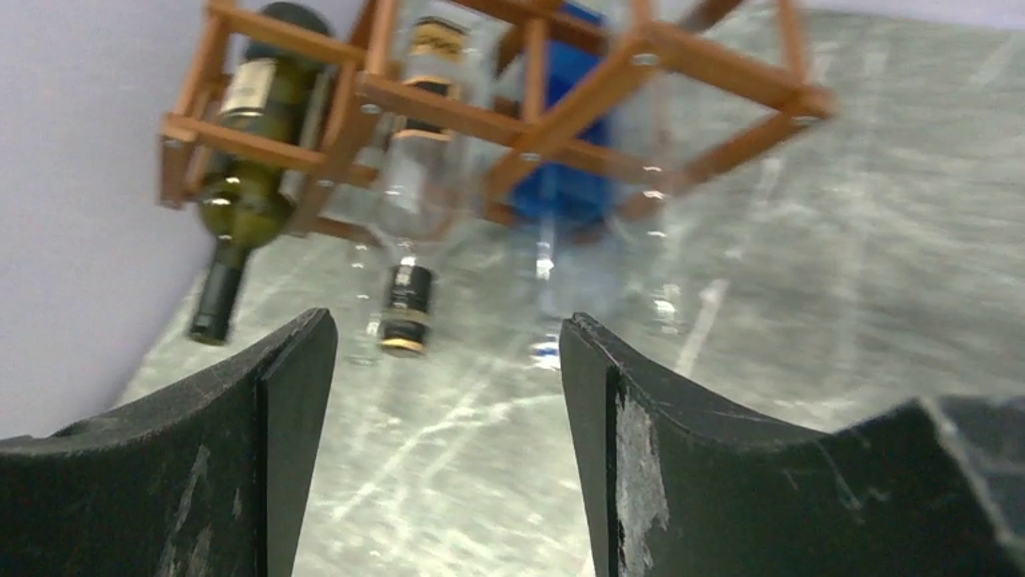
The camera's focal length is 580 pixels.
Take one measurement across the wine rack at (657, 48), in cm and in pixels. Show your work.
True span ≈ 40.3 cm
Opposite edges: (171, 111), (805, 42)
Span in pixels = √((805 − 171)² + (111 − 42)²) = 638 px
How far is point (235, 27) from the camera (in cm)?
43.9
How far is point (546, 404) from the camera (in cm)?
45.4
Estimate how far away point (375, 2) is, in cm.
41.3
